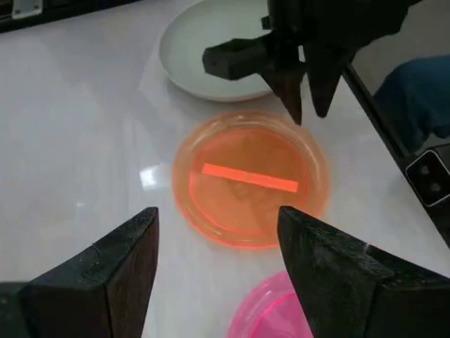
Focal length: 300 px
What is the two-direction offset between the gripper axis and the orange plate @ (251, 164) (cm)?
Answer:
Right by 5.3 centimetres and down by 5.0 centimetres.
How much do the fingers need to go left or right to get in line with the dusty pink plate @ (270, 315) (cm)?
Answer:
Right by 5.6 centimetres.
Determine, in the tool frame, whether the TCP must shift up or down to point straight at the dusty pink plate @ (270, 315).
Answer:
Down.
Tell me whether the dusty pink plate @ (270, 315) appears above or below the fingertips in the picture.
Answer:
Below.
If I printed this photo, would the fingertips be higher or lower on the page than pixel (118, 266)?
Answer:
Higher.
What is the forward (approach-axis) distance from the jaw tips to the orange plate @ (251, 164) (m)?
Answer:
0.219 metres.
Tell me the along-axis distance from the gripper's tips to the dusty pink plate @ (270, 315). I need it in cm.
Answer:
10.6 centimetres.
